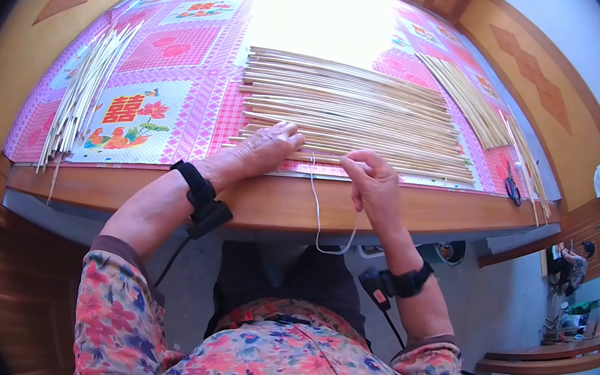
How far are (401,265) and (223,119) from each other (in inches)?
15.93

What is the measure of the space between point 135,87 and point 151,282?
486 mm

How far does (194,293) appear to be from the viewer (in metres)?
0.88

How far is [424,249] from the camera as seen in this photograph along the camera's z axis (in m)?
1.03

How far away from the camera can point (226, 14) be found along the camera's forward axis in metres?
0.62

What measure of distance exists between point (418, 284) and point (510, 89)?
1.74 metres

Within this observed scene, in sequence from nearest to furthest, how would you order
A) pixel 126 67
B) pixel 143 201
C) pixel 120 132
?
pixel 143 201 < pixel 120 132 < pixel 126 67

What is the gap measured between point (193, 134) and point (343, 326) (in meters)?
0.51

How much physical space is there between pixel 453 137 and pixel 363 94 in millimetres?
293

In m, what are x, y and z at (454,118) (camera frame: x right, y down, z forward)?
(0.496, -0.226, 0.582)

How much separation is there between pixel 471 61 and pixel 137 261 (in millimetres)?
1841

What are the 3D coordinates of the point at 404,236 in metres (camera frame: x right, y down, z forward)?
(0.139, 0.064, 0.274)

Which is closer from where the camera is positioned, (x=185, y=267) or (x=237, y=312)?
(x=237, y=312)

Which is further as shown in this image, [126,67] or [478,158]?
[478,158]

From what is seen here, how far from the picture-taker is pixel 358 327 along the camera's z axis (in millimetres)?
481

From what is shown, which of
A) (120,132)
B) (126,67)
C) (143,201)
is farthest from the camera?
(126,67)

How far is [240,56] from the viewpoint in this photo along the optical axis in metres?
0.52

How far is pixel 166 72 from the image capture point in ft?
1.49

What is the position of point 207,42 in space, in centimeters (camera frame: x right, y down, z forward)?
(-27.6, -43.1, 53.1)

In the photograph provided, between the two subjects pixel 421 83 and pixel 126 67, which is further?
pixel 421 83

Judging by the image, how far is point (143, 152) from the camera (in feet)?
1.16

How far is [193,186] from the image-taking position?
0.26 metres

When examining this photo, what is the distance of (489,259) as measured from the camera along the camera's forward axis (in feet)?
3.73
